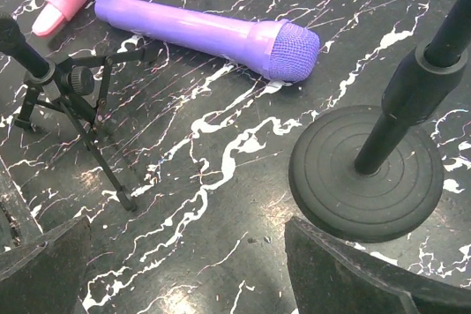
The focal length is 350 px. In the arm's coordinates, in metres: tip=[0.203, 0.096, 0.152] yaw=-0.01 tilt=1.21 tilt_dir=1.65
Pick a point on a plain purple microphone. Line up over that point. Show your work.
Plain purple microphone: at (280, 50)
Going straight down, the gripper lands at: (226, 261)
Gap right in the picture ≈ 0.054 m
Gap up in the picture ≈ 0.158 m
Picture right, in the arm's axes = (cos(yaw), sin(yaw)) = (cos(-0.01), sin(-0.01)) = (1.000, -0.010)
Picture up, in the arm's axes = (-sin(yaw), cos(yaw)) = (0.010, 1.000)
Move = gap right × picture right + gap up × picture up = 0.054 × (1.000, -0.010) + 0.158 × (0.010, 1.000) = (0.056, 0.157) m
Goal = tip + move = (0.203, 0.096) + (0.056, 0.157) = (0.259, 0.253) m
Distance to move = √(0.056² + 0.157²) = 0.167 m
Lined up to begin with (within 0.02 m)? 0.167 ≥ 0.02, so no
